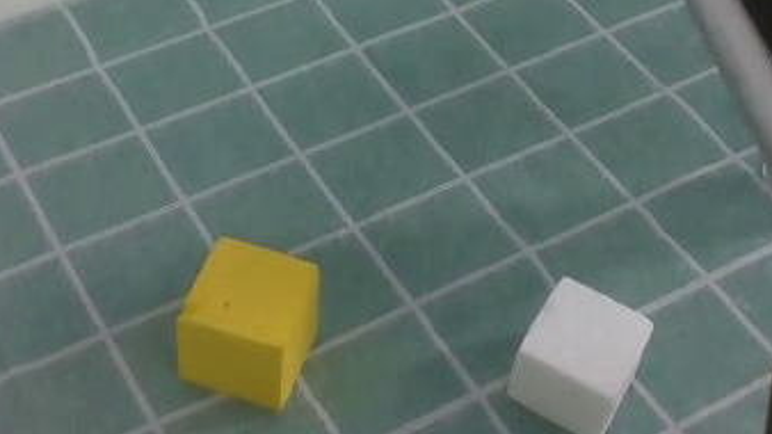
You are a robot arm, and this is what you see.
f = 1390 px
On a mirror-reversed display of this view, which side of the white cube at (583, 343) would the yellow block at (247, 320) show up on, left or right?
right

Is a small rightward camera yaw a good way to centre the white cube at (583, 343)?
yes

